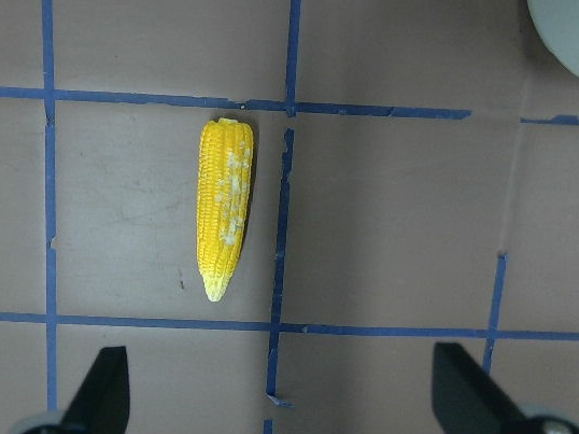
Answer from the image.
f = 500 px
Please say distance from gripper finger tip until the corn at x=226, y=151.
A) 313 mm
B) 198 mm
A

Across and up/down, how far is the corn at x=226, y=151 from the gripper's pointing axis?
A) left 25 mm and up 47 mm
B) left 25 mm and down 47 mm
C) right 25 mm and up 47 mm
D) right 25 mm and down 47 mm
A

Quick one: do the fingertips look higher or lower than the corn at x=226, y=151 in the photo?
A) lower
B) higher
A

